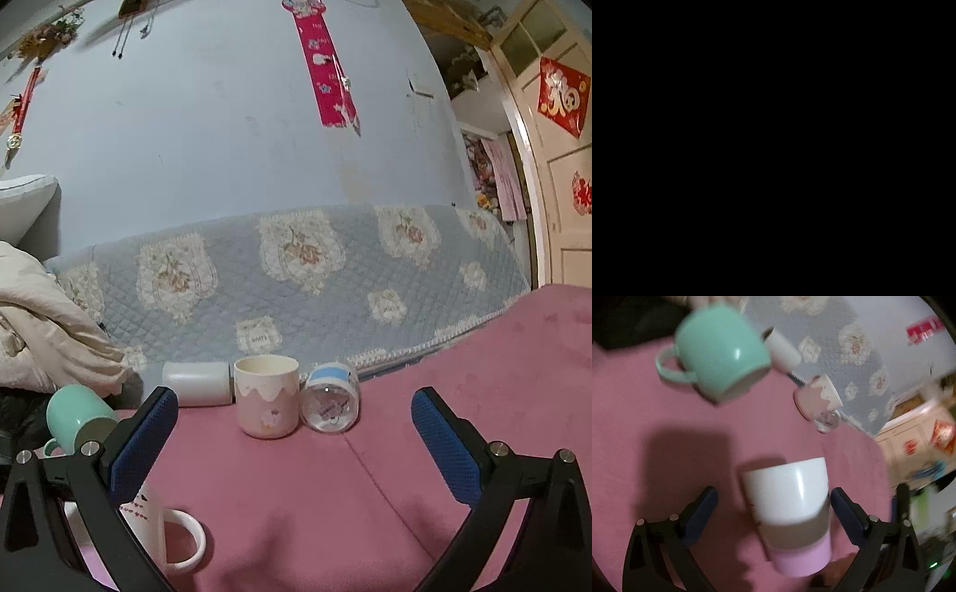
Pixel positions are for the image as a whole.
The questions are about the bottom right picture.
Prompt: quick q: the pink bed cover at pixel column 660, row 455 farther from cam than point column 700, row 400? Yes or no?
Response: no

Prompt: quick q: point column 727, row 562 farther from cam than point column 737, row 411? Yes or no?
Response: no

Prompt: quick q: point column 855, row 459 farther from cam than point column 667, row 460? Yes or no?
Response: yes

